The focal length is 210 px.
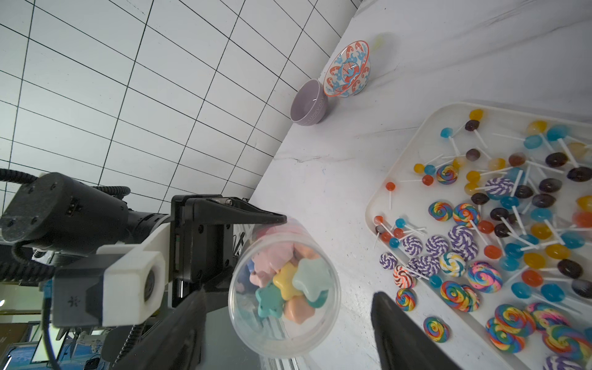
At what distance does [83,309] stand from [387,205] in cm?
36.8

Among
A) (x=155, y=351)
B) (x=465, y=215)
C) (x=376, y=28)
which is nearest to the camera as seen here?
(x=155, y=351)

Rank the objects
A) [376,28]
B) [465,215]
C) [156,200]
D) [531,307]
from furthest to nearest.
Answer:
[156,200] > [376,28] > [465,215] > [531,307]

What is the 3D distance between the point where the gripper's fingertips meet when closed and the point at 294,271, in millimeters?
31

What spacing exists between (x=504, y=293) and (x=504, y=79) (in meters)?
0.252

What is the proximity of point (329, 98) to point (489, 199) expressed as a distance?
1.377 ft

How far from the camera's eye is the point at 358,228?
1.259 feet

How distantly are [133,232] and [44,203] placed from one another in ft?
0.227

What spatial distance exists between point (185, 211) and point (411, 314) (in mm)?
313

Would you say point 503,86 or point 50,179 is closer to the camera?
point 50,179

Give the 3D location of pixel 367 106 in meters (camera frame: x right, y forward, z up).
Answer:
(0.174, 0.453, 0.161)

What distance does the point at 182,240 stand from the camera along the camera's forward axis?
7.47 inches

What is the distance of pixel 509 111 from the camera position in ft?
0.841

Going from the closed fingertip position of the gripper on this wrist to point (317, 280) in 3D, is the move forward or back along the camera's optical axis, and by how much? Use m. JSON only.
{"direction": "forward", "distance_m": 0.026}

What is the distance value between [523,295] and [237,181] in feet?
2.316

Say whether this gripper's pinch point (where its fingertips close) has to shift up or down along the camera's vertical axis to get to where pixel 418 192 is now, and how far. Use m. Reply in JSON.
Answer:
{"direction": "up", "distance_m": 0.040}

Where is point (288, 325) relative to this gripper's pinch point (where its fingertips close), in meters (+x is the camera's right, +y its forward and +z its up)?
(0.000, 0.025, -0.025)

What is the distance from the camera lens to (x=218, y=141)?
26.20 inches

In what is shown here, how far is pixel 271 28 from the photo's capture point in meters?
0.572

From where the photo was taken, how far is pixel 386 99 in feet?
1.370

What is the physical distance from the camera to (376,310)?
9.3cm

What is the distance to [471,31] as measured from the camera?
12.87 inches

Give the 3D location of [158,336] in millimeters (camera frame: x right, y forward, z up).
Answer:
(-41, 66, -45)

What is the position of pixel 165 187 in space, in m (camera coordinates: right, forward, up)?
(-0.396, 0.672, -0.009)

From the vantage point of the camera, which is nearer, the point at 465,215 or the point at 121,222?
the point at 121,222

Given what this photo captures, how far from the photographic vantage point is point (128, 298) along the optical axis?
0.116 metres

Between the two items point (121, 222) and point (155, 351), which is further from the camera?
point (121, 222)
